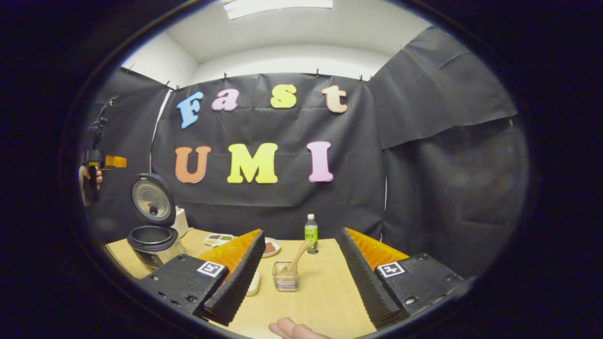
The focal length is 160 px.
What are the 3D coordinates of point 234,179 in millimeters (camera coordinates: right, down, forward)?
(-479, 49, 994)

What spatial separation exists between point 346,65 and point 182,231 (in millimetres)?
2099

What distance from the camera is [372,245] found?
0.11 metres

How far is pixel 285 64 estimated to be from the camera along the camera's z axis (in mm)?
1066

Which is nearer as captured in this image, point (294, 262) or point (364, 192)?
point (294, 262)

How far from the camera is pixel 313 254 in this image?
2.077ft

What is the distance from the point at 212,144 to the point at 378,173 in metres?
1.24

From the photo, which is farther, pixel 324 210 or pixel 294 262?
pixel 324 210

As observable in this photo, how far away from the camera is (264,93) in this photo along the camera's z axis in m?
1.01

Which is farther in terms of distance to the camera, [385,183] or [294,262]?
[385,183]

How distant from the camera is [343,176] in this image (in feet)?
3.42

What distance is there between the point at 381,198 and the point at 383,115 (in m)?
0.70

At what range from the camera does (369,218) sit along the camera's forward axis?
3.245ft

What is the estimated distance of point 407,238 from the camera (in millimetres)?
706

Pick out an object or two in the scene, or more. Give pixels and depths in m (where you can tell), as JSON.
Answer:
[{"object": "green bottle", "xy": [311, 233], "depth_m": 0.678}, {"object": "chopstick holder", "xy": [285, 280], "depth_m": 0.363}, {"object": "wooden spoon", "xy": [298, 257], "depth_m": 0.436}, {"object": "counter", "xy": [324, 287]}]

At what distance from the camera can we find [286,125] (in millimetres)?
1049

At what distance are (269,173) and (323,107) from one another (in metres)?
0.69

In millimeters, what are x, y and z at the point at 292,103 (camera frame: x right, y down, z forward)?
(-78, -603, 1050)
